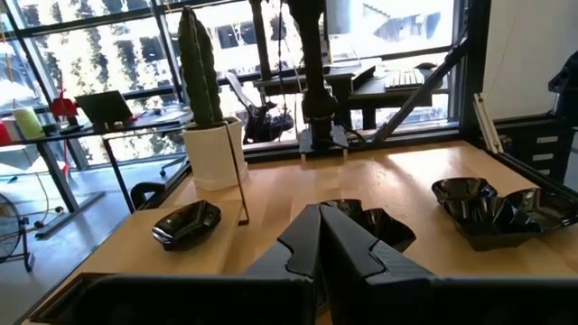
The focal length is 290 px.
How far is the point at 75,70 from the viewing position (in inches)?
115.90

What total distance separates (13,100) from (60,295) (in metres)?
3.678

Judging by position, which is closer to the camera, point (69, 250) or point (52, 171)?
point (69, 250)

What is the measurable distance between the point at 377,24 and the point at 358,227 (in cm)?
316.4

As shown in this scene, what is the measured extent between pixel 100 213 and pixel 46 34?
192.5 centimetres

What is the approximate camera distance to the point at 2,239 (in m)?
1.842

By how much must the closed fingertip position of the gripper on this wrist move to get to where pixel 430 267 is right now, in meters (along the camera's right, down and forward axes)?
(0.160, 0.107, 0.246)

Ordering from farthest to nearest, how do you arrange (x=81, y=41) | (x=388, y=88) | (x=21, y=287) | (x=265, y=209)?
1. (x=81, y=41)
2. (x=21, y=287)
3. (x=388, y=88)
4. (x=265, y=209)

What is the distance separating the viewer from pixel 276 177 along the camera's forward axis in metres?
0.682

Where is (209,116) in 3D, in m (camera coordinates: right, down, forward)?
(-0.170, -0.103, 0.608)

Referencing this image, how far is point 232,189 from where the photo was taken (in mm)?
644

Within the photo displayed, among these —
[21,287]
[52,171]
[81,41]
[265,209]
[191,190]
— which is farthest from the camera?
[81,41]

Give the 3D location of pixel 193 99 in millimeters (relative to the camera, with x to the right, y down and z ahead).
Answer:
(-200, -134, 594)

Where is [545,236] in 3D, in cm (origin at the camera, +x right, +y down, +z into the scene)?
(33.3, 9.3, 37.7)

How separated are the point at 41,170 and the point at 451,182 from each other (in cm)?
355.4

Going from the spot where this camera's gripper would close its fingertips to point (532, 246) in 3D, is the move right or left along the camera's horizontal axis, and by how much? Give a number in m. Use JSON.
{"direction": "right", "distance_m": 0.294}

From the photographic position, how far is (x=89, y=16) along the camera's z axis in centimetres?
277.2

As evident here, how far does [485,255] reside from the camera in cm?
36.2

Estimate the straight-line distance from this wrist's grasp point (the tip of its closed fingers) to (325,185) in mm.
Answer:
501

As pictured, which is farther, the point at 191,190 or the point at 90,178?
the point at 90,178

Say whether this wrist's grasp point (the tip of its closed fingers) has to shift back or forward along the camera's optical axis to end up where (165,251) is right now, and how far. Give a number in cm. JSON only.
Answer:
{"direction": "forward", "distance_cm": 27.5}

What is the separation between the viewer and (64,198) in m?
2.381

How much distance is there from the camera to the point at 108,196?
8.730 feet

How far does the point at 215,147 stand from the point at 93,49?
3.112 m

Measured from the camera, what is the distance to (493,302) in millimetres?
34

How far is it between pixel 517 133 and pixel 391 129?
11.68 inches

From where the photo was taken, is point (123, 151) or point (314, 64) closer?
point (314, 64)
